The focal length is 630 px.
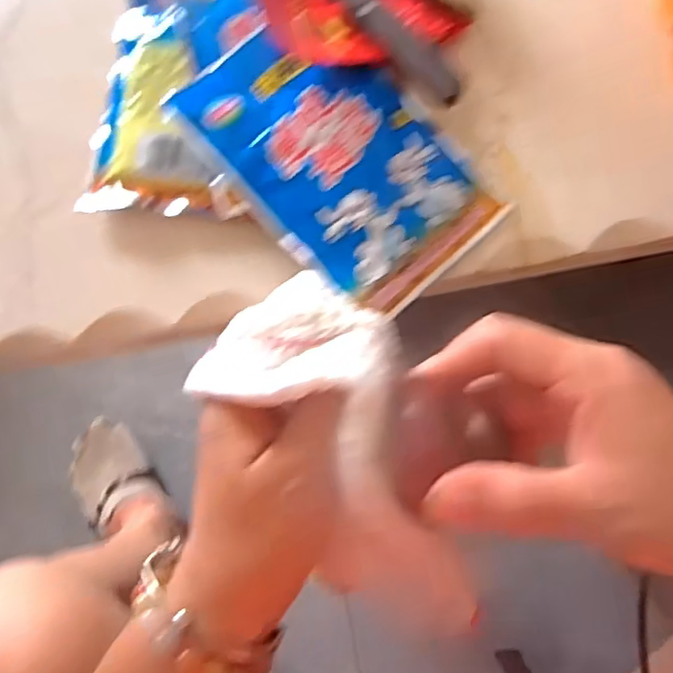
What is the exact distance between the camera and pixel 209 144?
28.2 centimetres

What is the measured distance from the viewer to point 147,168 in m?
0.304

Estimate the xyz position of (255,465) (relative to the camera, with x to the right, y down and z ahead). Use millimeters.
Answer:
(-28, 44, 216)

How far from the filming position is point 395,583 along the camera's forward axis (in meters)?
0.251

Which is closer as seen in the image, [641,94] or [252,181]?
[252,181]

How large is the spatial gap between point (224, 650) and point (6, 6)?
1.124 ft

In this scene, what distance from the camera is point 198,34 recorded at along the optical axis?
303 millimetres

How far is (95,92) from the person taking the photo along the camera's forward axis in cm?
34.2

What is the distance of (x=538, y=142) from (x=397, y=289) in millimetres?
109

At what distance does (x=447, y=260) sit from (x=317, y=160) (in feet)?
0.252

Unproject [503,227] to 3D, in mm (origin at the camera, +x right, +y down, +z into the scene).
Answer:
(81, -53, 306)

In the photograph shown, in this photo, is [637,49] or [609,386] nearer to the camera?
[609,386]

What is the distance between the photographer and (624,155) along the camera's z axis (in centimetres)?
31.3

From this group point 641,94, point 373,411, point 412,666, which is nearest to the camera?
point 373,411

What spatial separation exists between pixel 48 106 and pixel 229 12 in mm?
109

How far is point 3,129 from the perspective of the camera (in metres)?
0.324

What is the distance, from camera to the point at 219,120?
0.286m

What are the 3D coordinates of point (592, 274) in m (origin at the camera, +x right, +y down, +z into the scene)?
(0.298, -0.072, 0.732)

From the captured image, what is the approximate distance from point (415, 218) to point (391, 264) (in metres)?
0.024

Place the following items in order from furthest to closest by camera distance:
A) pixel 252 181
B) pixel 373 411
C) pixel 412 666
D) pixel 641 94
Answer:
1. pixel 412 666
2. pixel 641 94
3. pixel 252 181
4. pixel 373 411

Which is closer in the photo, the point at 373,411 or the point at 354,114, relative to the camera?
the point at 373,411

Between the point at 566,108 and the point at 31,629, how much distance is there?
0.374 m

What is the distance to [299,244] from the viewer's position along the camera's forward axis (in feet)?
0.944
